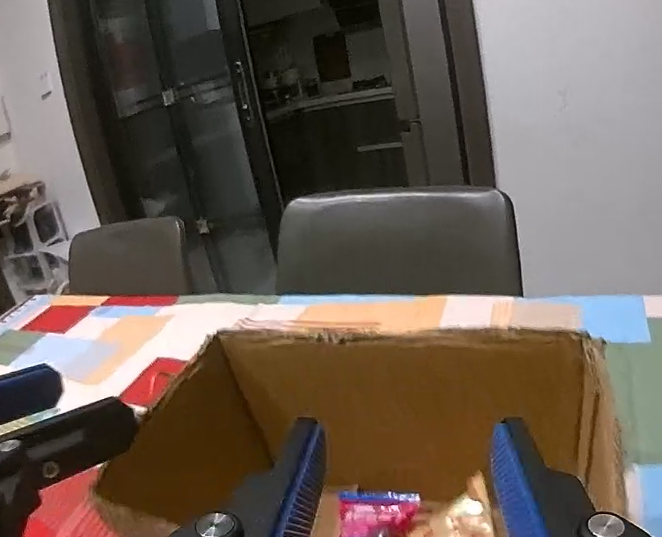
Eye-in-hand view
The depth at the spot at pixel (590, 375) is 0.218 m.
Seen from the camera, the spot at pixel (56, 354) lies at a depth of 0.720 m.
The distance from the camera to the spot at pixel (141, 424) is 0.249 m.
Along the camera's viewing axis, the spot at pixel (395, 47) is 1.459 m out.
